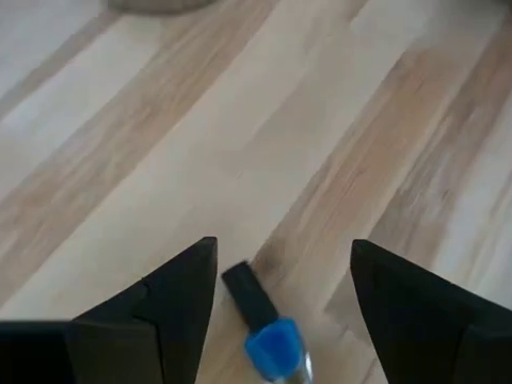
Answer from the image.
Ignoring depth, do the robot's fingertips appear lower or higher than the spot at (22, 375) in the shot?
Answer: Higher.
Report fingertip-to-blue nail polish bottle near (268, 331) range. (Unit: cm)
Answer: 7.0 centimetres.
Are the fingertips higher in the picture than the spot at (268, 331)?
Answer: Yes.
